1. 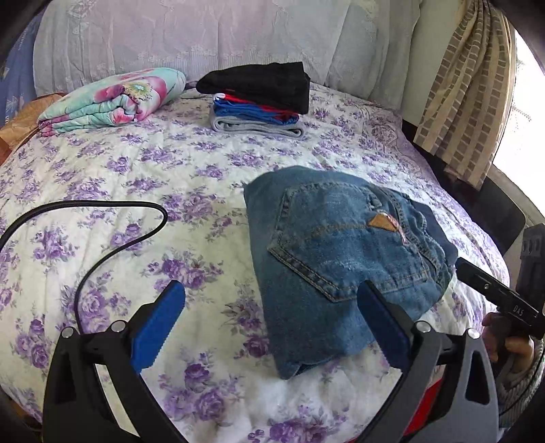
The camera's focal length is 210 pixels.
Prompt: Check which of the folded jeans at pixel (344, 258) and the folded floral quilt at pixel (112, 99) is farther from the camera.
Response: folded floral quilt

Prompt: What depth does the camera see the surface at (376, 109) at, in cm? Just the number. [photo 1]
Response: 74.1

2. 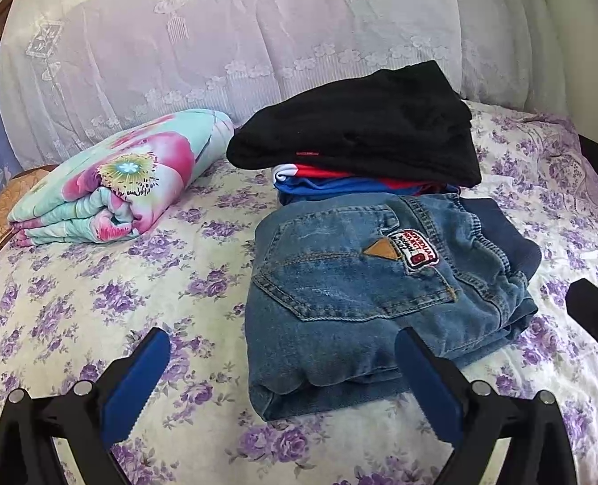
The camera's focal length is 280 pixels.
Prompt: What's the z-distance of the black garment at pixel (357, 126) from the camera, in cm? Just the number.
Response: 24.5

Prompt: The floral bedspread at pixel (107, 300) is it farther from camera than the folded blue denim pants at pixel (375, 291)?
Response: Yes

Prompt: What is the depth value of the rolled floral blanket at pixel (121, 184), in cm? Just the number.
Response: 29.2

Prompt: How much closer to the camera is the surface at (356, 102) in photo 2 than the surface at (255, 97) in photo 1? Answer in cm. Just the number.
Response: 14.4

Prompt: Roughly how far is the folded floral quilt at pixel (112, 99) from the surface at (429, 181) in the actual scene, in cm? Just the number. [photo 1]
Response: 97.8

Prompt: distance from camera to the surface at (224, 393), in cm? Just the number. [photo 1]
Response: 9.8

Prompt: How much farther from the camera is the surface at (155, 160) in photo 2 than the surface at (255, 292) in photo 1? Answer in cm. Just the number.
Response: 18.2

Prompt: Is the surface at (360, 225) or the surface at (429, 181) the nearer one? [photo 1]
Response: surface at (360, 225)

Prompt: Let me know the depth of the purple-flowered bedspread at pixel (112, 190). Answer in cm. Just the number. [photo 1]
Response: 22.3

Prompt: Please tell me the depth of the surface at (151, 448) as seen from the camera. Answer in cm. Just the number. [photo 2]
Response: 11.9

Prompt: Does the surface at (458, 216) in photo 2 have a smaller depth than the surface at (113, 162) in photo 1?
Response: Yes

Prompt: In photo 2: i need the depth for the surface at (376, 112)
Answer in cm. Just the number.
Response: 25.6

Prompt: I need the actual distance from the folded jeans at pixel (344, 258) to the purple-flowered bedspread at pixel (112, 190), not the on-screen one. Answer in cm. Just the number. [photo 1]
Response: 28.5

